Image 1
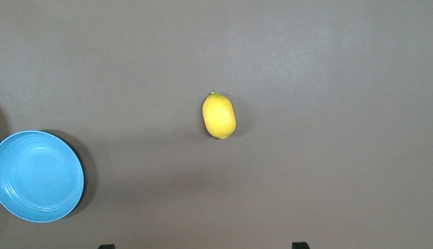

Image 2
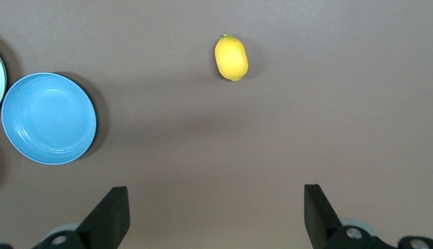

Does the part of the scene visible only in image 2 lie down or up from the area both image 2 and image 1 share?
down
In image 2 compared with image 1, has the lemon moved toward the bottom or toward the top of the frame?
toward the top
